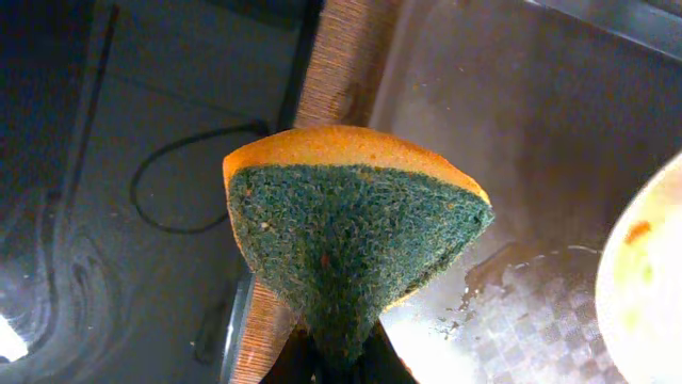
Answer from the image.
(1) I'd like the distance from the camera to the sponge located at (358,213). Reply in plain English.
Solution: I'd estimate 2.8 inches.
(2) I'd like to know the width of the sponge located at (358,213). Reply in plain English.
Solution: I'd put it at 1.9 inches.
